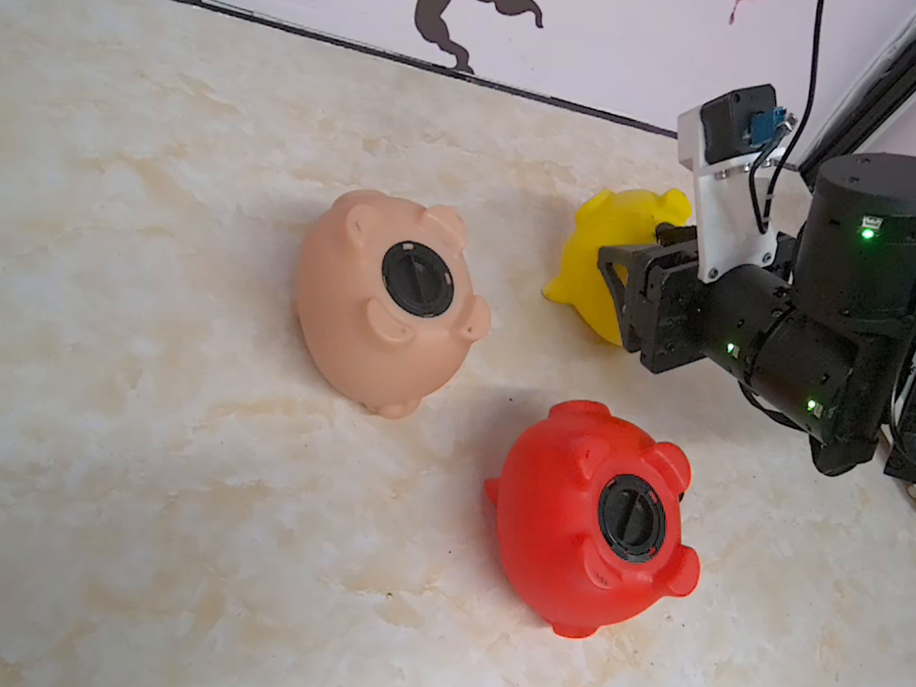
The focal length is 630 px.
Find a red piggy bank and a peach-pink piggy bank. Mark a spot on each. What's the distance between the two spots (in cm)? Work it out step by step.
Red piggy bank: at (590, 488), depth ~ 32.0 cm
Peach-pink piggy bank: at (395, 316), depth ~ 32.9 cm
Offset across the image ~ 13.0 cm
Depth offset = 32.9 - 32.0 = 0.9 cm
Straight-line distance = sqrt(offset across the image**2 + depth offset**2) = sqrt(13.0**2 + 0.9**2) = 13.0 cm
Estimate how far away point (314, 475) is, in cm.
37.0
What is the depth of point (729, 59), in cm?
75.7
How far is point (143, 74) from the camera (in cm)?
46.0
